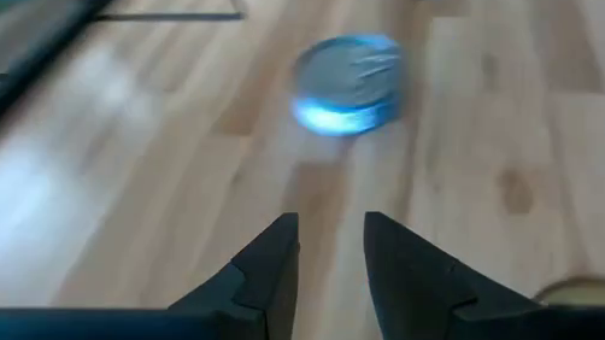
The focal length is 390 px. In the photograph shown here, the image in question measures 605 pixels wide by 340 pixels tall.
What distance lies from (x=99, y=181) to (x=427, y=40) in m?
0.31

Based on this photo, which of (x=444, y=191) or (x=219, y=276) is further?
(x=444, y=191)

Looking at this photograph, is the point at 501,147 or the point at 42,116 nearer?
the point at 501,147

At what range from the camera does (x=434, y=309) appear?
65 mm

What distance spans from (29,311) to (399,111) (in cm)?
29.9

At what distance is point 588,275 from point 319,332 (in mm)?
151

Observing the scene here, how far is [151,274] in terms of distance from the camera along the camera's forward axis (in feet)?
0.84

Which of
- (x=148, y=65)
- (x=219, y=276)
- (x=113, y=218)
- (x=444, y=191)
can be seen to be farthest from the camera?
(x=148, y=65)

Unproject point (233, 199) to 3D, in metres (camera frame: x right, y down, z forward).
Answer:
(-0.050, 0.021, 0.283)

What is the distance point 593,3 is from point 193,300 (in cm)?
44.3

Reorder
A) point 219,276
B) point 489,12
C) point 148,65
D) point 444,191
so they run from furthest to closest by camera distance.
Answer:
point 148,65 → point 489,12 → point 444,191 → point 219,276

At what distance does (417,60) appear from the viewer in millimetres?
343

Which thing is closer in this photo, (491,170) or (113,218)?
(491,170)

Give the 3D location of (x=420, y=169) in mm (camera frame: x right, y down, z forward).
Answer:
(82, -1, 274)

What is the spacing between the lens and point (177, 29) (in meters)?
0.44

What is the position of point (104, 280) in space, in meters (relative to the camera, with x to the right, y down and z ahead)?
(-0.133, 0.074, 0.260)

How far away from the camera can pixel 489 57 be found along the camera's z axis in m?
0.33

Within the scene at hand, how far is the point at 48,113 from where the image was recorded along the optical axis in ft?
1.25

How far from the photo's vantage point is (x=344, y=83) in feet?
1.00

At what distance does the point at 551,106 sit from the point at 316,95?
17.5 cm

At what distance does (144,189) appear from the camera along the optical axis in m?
0.30

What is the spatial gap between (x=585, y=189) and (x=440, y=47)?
0.17 metres

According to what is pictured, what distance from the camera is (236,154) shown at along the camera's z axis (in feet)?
1.02
